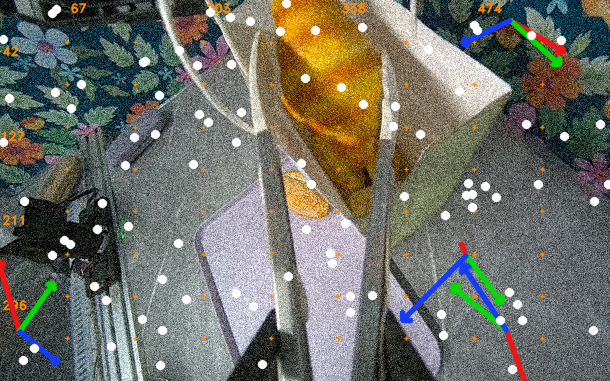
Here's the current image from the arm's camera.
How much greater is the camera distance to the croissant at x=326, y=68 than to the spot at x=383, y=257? 1.9 inches
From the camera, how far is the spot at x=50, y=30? 21.0 inches
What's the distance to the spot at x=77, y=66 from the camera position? 23.4 inches
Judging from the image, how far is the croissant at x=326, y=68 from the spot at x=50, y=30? 27.6 inches
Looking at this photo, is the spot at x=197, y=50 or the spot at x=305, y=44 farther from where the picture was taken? The spot at x=197, y=50
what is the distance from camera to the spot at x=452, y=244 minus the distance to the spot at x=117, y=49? -10.4 inches
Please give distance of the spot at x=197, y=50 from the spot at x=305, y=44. 26.4 inches
